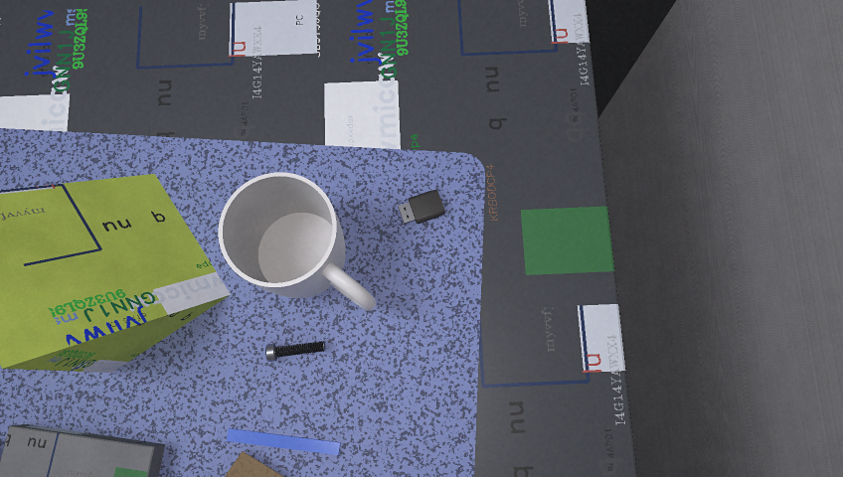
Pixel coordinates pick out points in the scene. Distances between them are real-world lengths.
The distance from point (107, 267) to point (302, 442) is 6.8in.
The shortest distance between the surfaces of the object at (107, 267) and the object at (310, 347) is 1.9in.
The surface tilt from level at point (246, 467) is 24°.
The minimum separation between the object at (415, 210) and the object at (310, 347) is 4.0in.
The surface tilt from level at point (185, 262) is 52°.
